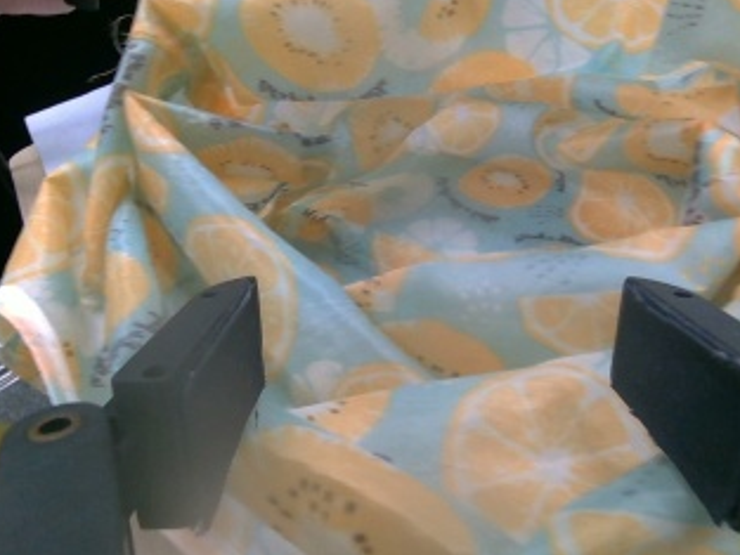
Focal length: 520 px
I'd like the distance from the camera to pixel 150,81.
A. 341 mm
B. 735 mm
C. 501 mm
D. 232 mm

D.

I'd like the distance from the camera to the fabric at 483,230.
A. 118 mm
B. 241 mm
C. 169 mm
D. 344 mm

B.

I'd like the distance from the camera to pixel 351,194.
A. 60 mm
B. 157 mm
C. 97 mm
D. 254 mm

D.

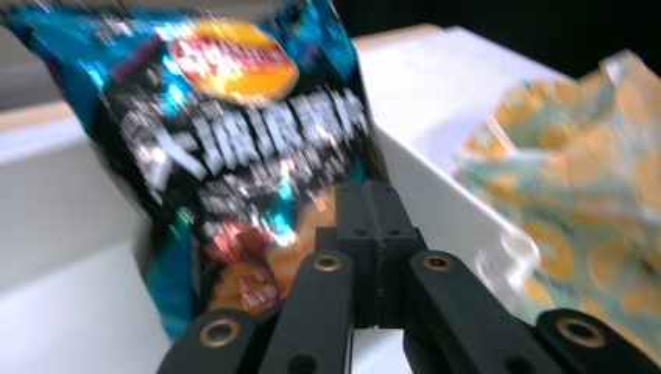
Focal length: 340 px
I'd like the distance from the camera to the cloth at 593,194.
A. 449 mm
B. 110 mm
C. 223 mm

C.

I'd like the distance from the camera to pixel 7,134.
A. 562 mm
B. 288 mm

B.

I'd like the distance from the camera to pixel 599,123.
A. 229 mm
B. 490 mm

A.

